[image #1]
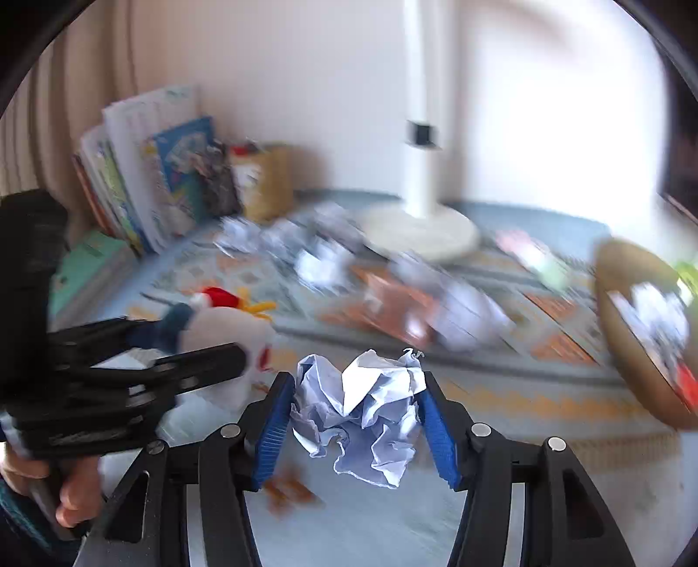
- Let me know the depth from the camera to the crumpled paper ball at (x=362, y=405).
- 104 millimeters
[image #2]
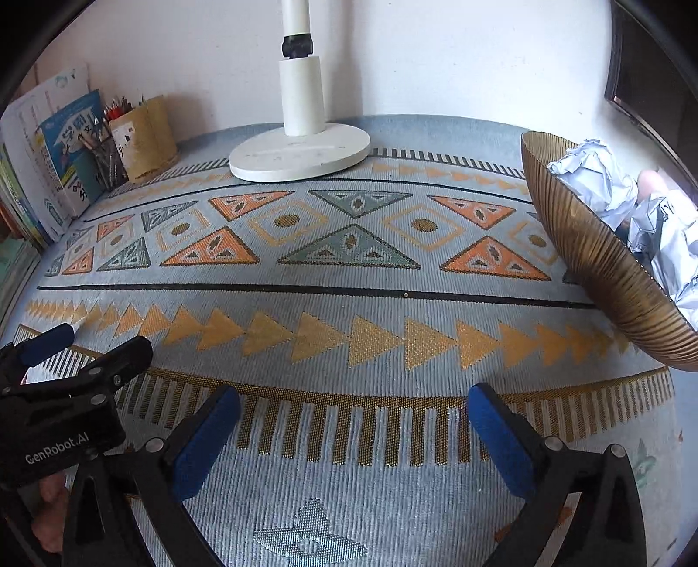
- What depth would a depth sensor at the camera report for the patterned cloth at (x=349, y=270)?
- 154 millimeters
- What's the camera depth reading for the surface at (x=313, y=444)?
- 99 millimeters
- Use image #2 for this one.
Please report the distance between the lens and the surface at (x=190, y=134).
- 306 millimeters
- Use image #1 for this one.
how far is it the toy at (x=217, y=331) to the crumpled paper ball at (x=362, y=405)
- 87 millimeters
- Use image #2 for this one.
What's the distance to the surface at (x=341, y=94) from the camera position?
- 271 millimeters
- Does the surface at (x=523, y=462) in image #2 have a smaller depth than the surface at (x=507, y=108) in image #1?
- yes
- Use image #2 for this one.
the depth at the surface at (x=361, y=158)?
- 230 millimeters
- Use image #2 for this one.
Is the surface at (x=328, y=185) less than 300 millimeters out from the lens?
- yes
